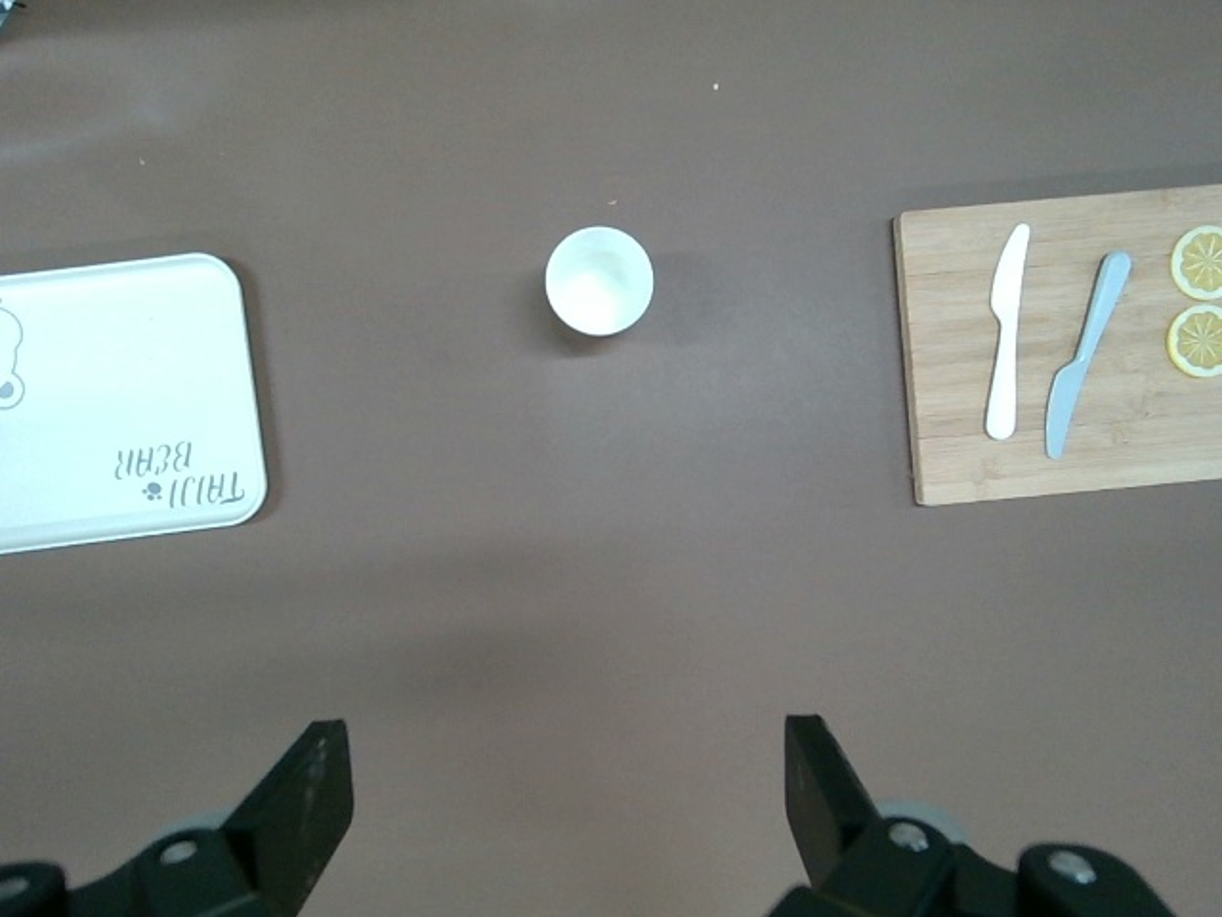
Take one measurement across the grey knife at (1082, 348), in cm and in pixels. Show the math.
Physical size ≈ 16.8 cm
Opposite edges: (1046, 447), (1118, 252)
Apparent size = √((1118 − 1046)² + (447 − 252)²) = 208 px
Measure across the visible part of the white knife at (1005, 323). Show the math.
Physical size ≈ 16.7 cm
Opposite edges: (997, 438), (1013, 232)
Apparent size = √((1013 − 997)² + (438 − 232)²) = 207 px
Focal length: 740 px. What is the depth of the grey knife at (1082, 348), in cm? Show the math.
Distance from the camera = focal length × physical size ÷ apparent size = 740 × 16.8 ÷ 208 = 59.8 cm
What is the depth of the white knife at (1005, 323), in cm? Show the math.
Distance from the camera = focal length × physical size ÷ apparent size = 740 × 16.7 ÷ 207 = 59.7 cm
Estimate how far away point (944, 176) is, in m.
0.60
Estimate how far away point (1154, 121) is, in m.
0.60
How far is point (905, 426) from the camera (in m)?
0.61
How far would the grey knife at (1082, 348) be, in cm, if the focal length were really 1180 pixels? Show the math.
Distance from the camera = focal length × physical size ÷ apparent size = 1180 × 16.8 ÷ 208 = 95.3 cm
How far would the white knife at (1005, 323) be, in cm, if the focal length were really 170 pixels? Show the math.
Distance from the camera = focal length × physical size ÷ apparent size = 170 × 16.7 ÷ 207 = 13.7 cm
